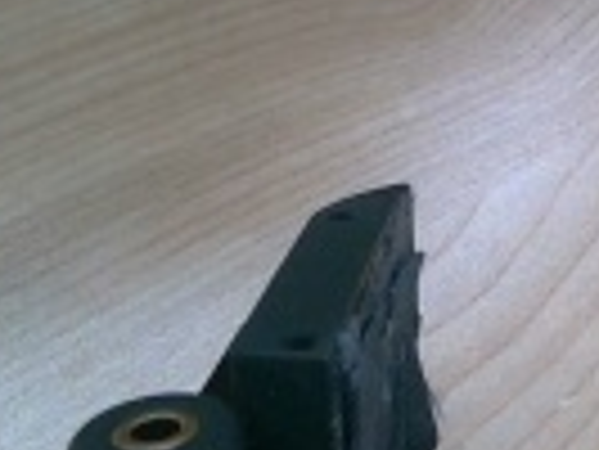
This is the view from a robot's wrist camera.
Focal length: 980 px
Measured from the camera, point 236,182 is 0.162 meters away.
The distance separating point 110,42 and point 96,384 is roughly 0.057 meters.
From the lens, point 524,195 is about 0.169 meters away.
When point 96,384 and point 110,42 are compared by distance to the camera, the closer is point 96,384.
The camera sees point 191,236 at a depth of 0.158 meters.
